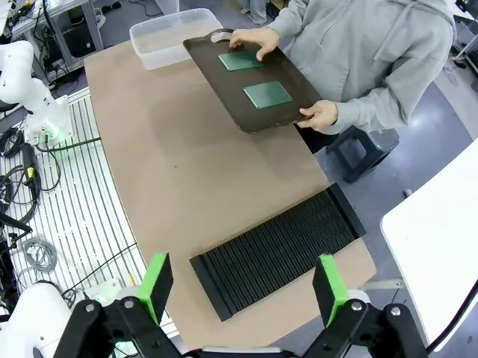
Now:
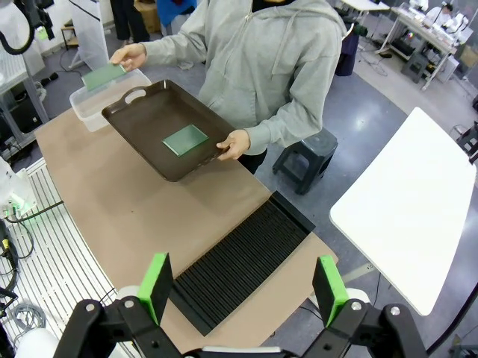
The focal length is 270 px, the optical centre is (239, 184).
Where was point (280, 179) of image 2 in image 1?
[330, 161]
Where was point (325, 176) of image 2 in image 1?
[375, 170]
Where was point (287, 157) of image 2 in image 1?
[345, 141]
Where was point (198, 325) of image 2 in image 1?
[218, 308]
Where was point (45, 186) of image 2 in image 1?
[84, 118]
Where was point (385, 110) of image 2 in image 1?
[447, 119]
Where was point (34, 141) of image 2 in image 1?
[82, 67]
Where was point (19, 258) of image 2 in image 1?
[42, 190]
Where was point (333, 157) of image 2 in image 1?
[389, 154]
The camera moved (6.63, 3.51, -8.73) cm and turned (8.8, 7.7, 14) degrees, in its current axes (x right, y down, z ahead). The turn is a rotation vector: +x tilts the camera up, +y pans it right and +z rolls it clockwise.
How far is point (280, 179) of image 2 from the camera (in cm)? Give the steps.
In image 1: (330, 161)
Lens distortion: small
Without the rotation = (330, 161) rotated by (-8.8, -7.7, -14) degrees = (288, 186)
Shift in x = 288 − 280 = 8 px, too small to triangulate
Estimated depth ≈ 204.2 cm
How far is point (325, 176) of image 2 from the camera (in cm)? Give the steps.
In image 1: (375, 170)
Lens distortion: too large to triangulate
Estimated depth ≈ 212.3 cm
